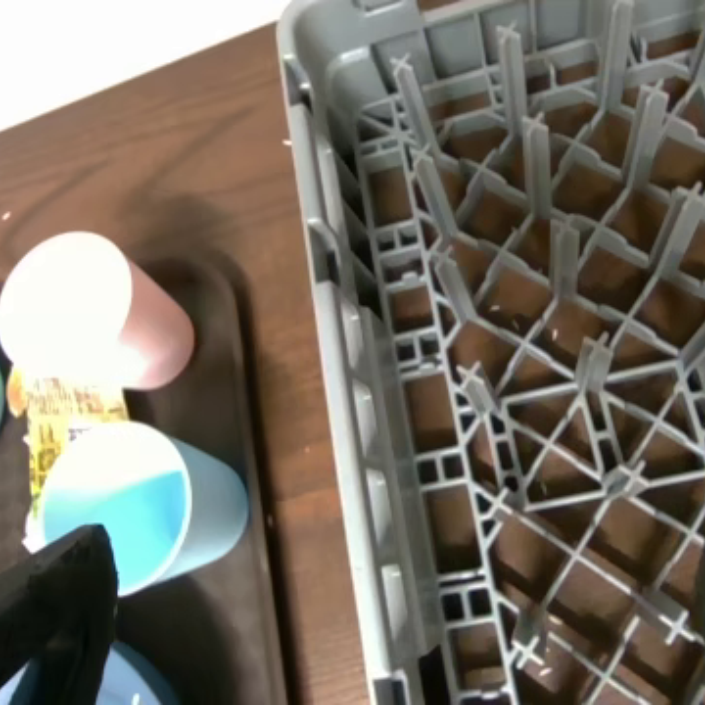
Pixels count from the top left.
Give the horizontal offset in the image from the fingertips to the grey rack @ (x=676, y=216). Use inches. Round it. Leave out the unit. Positive means left.
-4
Along the gripper's pointing direction, would the grey rack @ (x=676, y=216) lie beyond a 3 inches advance?
yes
